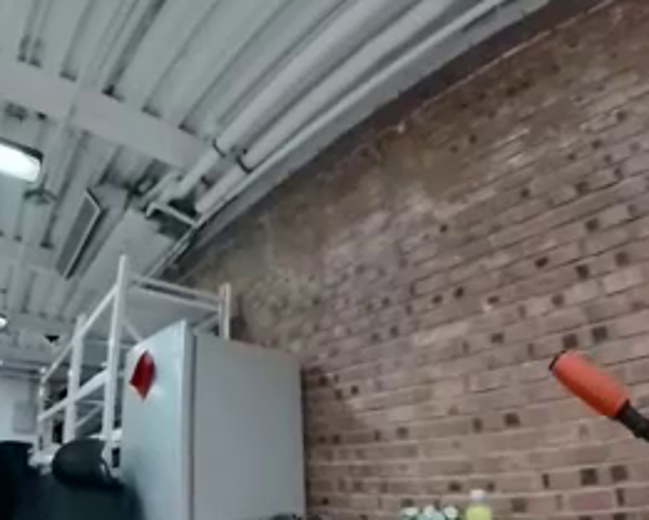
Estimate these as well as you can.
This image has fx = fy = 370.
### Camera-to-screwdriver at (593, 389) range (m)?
0.221m

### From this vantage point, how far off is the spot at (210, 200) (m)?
2.101m

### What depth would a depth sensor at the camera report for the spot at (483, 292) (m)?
1.126m

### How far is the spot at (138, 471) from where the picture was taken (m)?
1.061m

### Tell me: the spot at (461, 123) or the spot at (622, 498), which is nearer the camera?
The spot at (622, 498)

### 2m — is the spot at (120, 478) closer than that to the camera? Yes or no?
Yes

